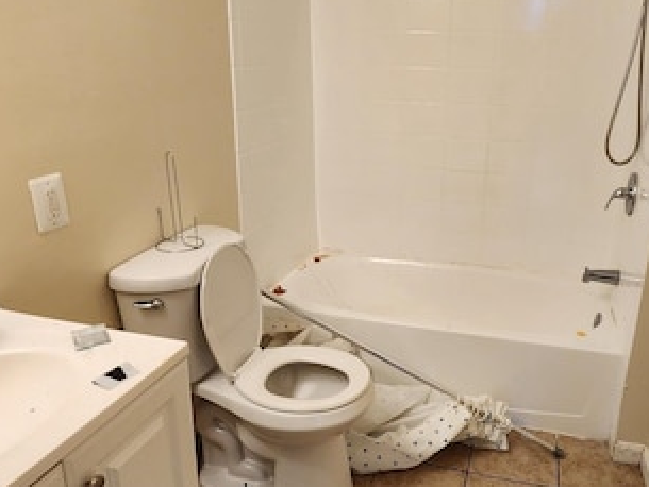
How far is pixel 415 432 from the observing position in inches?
74.9

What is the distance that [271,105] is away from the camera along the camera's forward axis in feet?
7.53

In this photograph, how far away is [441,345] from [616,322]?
69cm

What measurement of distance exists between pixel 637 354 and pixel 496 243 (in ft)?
3.18

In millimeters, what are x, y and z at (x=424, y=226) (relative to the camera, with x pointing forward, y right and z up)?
(2718, 509, 87)

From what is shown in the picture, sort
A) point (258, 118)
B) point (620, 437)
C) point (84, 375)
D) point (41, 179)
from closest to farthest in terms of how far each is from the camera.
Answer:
point (84, 375), point (41, 179), point (620, 437), point (258, 118)

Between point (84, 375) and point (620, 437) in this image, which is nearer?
point (84, 375)

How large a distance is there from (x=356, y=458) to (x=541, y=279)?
123 cm

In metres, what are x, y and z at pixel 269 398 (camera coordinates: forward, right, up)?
(1.59, -0.14, -0.42)

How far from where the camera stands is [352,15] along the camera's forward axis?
8.29 ft

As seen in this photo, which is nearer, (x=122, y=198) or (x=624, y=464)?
(x=122, y=198)

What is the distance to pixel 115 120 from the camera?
1.49 metres

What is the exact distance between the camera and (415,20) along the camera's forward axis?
2.45 meters

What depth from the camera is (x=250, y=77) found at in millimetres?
2104

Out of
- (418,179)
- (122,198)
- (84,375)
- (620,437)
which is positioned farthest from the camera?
(418,179)

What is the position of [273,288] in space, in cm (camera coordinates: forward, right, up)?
(245, -20, -19)

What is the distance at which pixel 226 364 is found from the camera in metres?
1.65

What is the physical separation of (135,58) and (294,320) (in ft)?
3.77

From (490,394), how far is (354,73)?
1546 mm

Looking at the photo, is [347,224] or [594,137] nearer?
[594,137]

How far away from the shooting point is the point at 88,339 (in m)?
1.08

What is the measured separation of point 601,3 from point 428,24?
721 mm

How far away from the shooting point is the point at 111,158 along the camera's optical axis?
1.50 meters
